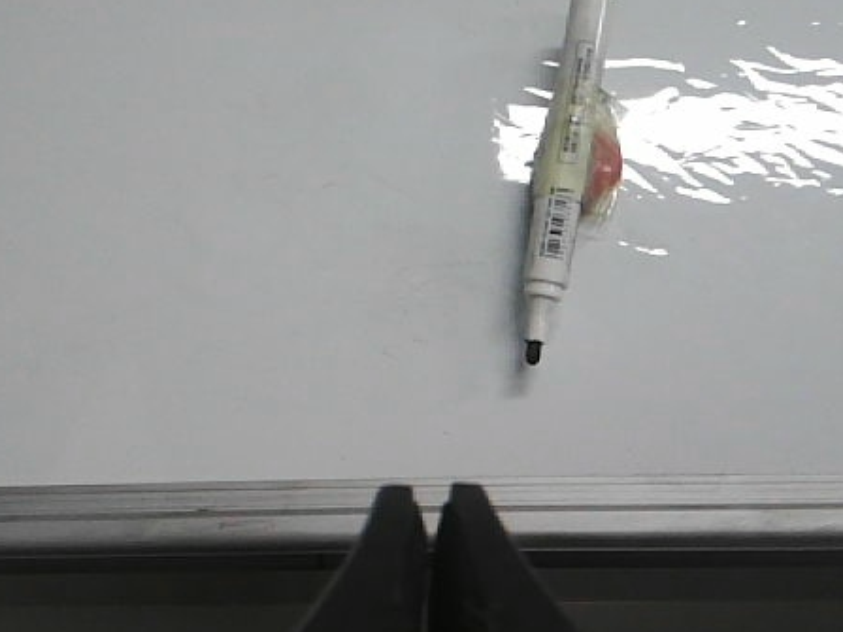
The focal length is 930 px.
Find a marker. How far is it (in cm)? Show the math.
Location: (564, 153)
Edge pixels: (534, 161), (586, 170)
Size in pixels = √((586 − 534)² + (170 − 161)²) = 53 px
Physical size ≈ 1.8 cm
Depth = focal length × physical size / size in pixels = 930 × 1.8 / 53 = 31.6 cm
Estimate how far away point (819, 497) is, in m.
0.29
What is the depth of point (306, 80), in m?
0.34
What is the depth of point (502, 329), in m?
0.31
